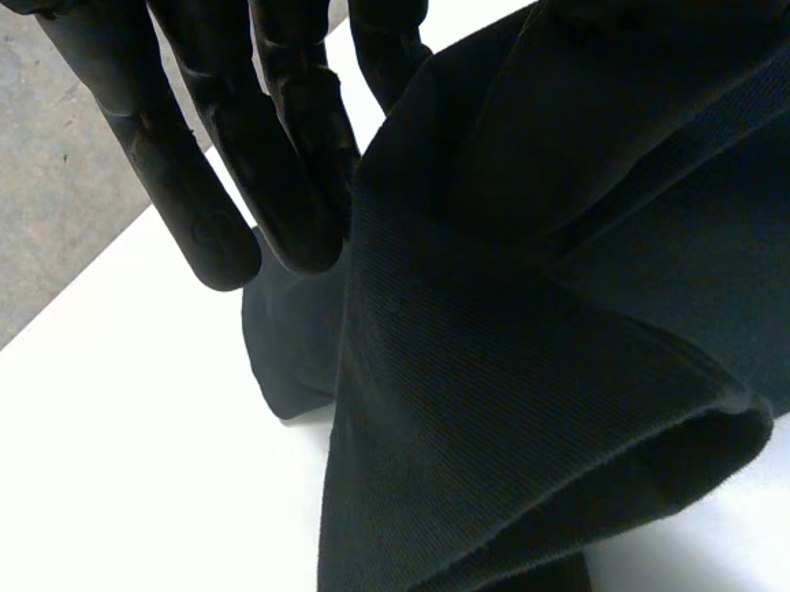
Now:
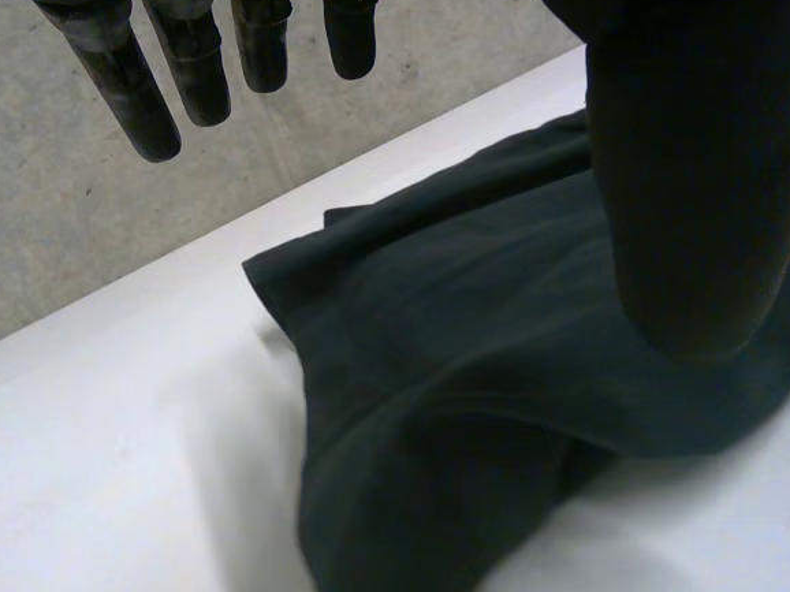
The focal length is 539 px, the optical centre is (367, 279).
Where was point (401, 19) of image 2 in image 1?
out of view
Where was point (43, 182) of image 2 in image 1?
[19, 160]
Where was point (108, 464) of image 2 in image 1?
[190, 401]
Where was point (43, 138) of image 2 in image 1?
[2, 117]
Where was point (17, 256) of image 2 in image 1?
[22, 237]
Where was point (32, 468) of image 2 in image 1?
[126, 418]
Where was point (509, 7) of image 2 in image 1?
out of view
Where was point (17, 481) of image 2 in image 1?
[119, 432]
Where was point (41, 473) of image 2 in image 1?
[137, 421]
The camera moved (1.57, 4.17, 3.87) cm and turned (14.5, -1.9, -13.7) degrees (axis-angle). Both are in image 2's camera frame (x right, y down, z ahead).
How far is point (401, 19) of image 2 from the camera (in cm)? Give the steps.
In image 1: out of view, so can't triangulate
Depth ~ 69.4 cm
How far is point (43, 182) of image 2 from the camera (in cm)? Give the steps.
In image 1: (19, 160)
Lens distortion: small
Without the rotation = (19, 160) rotated by (-14.5, 1.9, 13.7) degrees = (77, 226)
Disparity in y = 226 - 182 = 44 px
Pixels from centre = 226 - 279 = -53 px
Depth = (focal length * move down - pixels from centre * move ahead) / disparity = (539 * 4.17 - (-53) * 3.87) / 44 = (2247.63 - (-205.11)) / 44 = 2452.74 / 44 = 55.7 cm
